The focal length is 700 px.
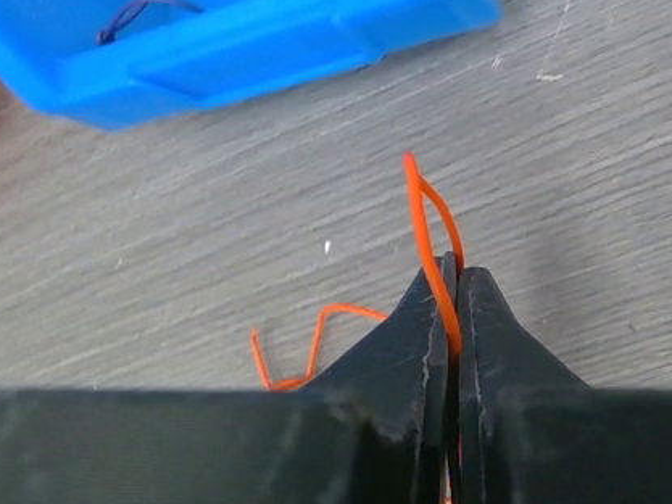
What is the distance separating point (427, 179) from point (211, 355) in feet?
0.339

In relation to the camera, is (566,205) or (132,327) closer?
(566,205)

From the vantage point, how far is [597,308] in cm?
20.2

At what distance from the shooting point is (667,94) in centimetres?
19.6

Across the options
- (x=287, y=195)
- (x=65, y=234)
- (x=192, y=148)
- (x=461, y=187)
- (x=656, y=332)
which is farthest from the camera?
(x=65, y=234)

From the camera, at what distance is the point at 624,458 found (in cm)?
3.2

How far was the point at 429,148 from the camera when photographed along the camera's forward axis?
0.235 m

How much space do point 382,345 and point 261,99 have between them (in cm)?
19.0

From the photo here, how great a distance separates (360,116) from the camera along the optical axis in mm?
249

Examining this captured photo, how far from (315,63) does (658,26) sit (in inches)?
4.32

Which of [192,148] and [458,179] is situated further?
[192,148]

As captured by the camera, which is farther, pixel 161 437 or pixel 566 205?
pixel 566 205

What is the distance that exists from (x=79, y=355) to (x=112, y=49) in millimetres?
129

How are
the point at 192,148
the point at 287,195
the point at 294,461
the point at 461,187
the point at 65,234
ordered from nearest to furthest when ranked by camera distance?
the point at 294,461
the point at 461,187
the point at 287,195
the point at 192,148
the point at 65,234

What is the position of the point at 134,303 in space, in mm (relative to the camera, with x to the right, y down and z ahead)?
(-76, 19, 290)

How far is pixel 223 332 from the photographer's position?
269 mm

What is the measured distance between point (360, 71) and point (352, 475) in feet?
0.731

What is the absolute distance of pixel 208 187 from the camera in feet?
0.913

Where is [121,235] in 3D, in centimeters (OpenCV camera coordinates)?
(-8.3, -0.7, 29.7)

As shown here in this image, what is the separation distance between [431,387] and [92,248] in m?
0.245

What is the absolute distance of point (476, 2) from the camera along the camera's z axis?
0.189 meters

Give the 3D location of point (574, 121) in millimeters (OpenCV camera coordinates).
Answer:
(75, -41, 210)

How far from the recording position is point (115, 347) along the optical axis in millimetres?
293
